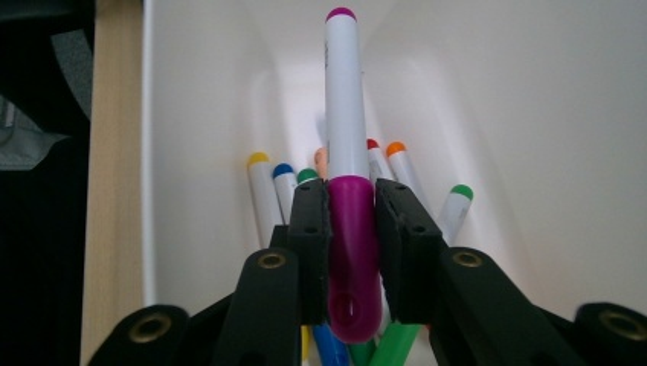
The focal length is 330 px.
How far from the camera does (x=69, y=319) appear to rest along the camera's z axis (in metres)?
0.263

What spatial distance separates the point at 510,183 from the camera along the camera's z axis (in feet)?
0.698

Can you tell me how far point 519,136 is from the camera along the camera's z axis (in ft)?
0.652

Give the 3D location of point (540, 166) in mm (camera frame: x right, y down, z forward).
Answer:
(123, -9, 185)

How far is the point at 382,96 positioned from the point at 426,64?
0.045 meters

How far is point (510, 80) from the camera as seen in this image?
19.9 centimetres

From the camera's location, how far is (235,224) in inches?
7.78

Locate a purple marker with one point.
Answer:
[347,115]

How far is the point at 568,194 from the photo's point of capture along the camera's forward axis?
0.556 feet

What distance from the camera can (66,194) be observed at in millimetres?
294

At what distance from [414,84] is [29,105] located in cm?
42.9

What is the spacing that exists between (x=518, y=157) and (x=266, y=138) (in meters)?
0.168

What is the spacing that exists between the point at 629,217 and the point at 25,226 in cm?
40.8

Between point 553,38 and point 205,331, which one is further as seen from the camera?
point 553,38

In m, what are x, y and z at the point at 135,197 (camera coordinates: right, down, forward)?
(-0.132, 0.010, 0.232)

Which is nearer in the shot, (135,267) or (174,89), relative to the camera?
(174,89)

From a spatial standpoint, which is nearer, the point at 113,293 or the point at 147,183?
the point at 147,183

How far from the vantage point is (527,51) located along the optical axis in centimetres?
18.3
